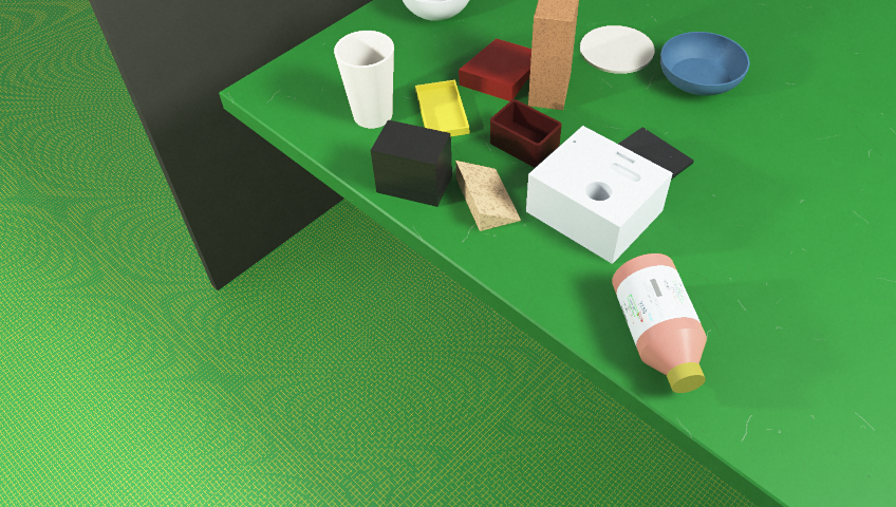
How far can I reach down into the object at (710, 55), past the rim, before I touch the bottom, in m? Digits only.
0.027

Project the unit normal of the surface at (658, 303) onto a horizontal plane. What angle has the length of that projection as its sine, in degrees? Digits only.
16

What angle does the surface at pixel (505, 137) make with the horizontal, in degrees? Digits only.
90

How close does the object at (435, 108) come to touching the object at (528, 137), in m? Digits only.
0.028

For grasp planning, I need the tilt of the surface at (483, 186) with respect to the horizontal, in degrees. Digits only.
31

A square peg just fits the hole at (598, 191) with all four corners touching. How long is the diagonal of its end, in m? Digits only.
0.027

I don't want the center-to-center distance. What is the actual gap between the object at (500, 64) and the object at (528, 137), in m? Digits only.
0.037

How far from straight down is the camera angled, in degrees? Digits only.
39

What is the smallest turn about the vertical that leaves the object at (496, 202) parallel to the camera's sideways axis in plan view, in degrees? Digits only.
73

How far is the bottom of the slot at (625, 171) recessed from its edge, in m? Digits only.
0.004

